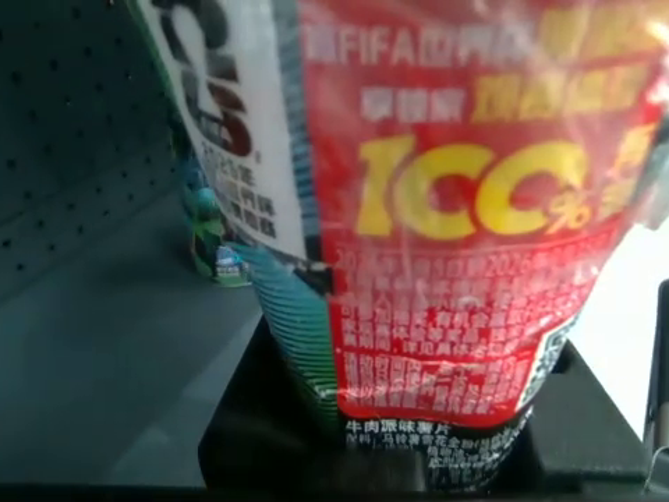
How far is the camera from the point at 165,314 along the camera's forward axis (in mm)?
328

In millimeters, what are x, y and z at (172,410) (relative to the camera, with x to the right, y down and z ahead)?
(-97, 96, 277)

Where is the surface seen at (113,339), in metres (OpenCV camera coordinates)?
(-0.145, 0.058, 0.308)

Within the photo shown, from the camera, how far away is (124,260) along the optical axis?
0.359 m

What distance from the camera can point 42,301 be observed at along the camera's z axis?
0.322 m

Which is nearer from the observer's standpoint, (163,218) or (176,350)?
(176,350)

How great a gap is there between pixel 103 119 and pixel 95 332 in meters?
0.152

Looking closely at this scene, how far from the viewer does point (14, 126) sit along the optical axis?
28.7 cm

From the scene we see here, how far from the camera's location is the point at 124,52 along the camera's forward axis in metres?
0.335

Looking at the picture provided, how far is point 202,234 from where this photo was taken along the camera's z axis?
1.057 ft

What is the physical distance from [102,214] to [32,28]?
135 mm

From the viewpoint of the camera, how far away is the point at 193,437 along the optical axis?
266 millimetres

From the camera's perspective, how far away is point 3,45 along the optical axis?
266mm

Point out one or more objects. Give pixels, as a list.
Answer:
- held can [450, 209]

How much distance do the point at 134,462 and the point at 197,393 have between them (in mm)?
50

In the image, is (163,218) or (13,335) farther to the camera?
(163,218)

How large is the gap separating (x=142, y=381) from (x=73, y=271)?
0.113m
